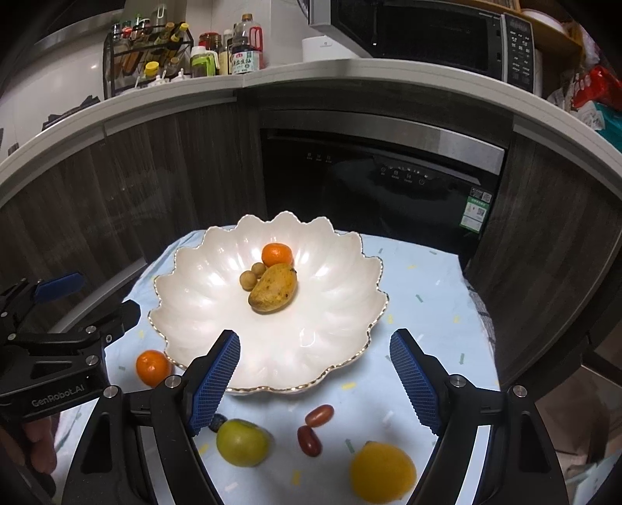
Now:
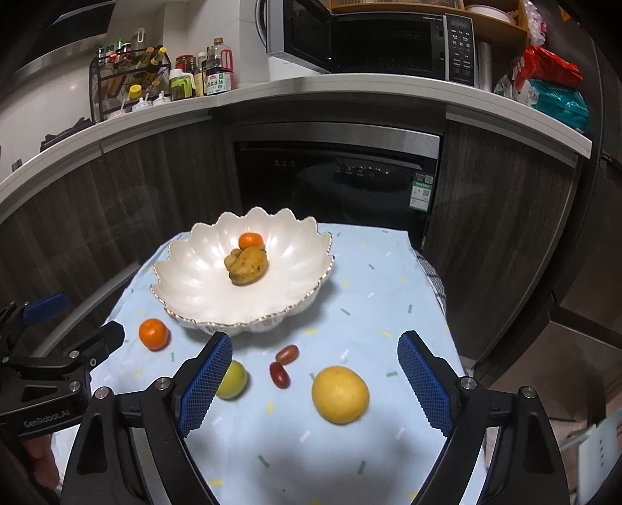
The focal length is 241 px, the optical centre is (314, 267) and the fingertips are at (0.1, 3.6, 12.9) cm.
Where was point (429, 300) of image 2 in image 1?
[483, 347]
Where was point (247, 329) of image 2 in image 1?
[272, 391]
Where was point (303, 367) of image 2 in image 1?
[338, 431]
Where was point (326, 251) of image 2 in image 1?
[375, 282]
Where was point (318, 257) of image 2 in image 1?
[363, 287]
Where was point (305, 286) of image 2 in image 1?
[346, 324]
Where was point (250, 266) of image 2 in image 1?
[276, 292]
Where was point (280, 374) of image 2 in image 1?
[310, 441]
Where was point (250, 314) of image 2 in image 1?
[275, 360]
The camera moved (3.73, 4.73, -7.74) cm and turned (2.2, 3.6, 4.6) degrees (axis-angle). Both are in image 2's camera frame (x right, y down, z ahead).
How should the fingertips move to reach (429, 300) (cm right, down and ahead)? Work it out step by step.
In image 1: (483, 347)
Lens distortion: too large to triangulate
Depth by eye ≈ 32.8 cm
Right of the camera ≈ 17.3 cm
Down from the camera ≈ 4.8 cm
Offset = (right, down, depth) − fingertips = (17.3, 4.8, 32.8) − (0.1, 3.6, 12.9) = (17.2, 1.2, 19.9) cm
Between the fingers? no
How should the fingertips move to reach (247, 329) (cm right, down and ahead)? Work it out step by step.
In image 1: (272, 391)
Lens distortion: too large to triangulate
Depth by eye ≈ 25.4 cm
Right of the camera ≈ -7.5 cm
Down from the camera ≈ 6.8 cm
Offset = (right, down, depth) − fingertips = (-7.5, 6.8, 25.4) − (0.1, 3.6, 12.9) = (-7.6, 3.2, 12.5) cm
Between the fingers? no
